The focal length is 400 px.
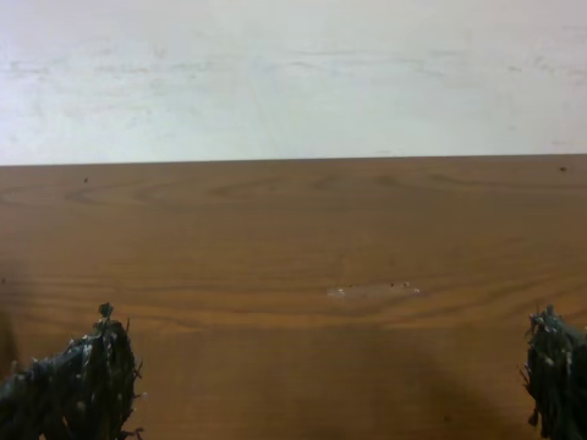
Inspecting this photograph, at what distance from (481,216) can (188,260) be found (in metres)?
0.327

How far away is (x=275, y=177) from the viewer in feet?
1.862

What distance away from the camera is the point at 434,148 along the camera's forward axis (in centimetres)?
59.3

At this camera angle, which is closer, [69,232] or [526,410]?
[526,410]

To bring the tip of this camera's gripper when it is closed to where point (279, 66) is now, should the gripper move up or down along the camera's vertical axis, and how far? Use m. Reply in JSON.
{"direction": "up", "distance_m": 0.246}

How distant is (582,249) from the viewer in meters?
0.374

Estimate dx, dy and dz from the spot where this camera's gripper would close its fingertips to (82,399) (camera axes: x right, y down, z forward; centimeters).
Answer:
(-4.9, 0.2, -1.2)

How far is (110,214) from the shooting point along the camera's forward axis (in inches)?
20.26

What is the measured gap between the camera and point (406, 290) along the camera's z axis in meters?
0.349

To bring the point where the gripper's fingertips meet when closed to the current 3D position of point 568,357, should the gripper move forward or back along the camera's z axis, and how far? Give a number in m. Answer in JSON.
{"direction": "back", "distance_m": 0.020}

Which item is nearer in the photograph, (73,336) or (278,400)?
(278,400)

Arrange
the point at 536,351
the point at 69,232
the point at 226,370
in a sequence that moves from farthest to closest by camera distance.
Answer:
the point at 69,232, the point at 226,370, the point at 536,351

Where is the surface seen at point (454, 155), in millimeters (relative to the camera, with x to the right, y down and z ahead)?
(249, -99, 594)

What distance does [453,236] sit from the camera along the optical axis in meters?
0.413

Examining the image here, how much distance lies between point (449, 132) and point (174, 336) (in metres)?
0.473

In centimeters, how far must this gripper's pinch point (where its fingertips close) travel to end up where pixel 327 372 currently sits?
20.6

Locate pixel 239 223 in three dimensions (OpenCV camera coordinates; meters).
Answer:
(-0.063, 0.003, 0.471)

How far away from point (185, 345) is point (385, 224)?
9.61 inches

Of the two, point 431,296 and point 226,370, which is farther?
point 431,296

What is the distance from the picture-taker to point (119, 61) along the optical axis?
0.558 metres

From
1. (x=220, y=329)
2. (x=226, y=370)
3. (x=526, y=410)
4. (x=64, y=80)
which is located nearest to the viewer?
(x=526, y=410)

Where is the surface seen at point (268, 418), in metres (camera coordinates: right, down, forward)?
(-0.016, 0.130, 0.261)

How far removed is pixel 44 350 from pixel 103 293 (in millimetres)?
67

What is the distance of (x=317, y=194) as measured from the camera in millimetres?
515

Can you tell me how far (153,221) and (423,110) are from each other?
1.314 feet

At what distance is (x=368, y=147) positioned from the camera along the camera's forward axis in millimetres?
599

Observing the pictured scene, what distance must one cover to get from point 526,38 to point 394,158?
0.782ft
